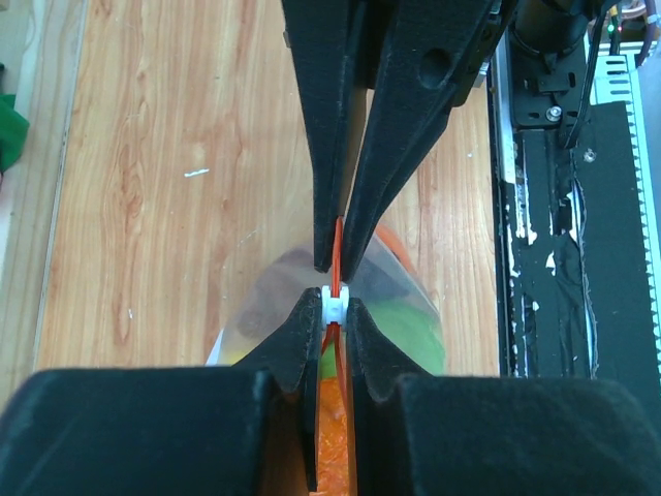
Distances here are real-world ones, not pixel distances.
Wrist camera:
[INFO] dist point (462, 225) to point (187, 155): 11.3 inches.
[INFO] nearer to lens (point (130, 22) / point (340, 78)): Point (340, 78).
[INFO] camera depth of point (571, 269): 14.1 inches.
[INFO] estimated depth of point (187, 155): 16.5 inches.
